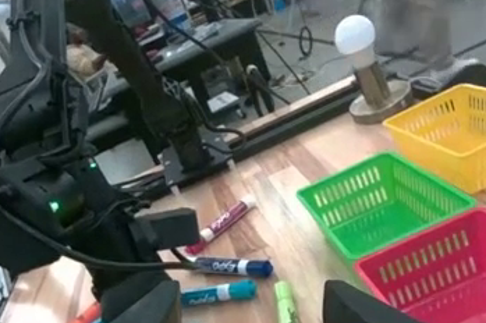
Operator: Would shoving the red basket at (472,276) leftward bring it closer to the middle of the picture?
Robot: yes
Operator: Turned upside down by a half turn, would the image show the red basket at (472,276) in its right half?
Robot: no
